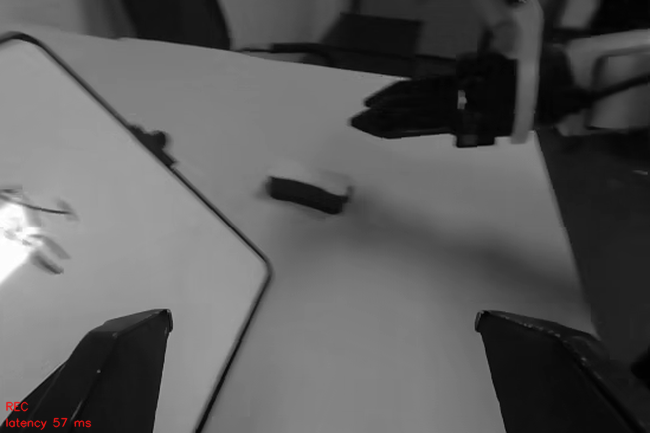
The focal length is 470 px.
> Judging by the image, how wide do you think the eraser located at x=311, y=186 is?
3.4 cm
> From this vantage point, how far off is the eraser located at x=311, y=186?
37.7 cm
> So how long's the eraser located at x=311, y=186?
6.8 cm
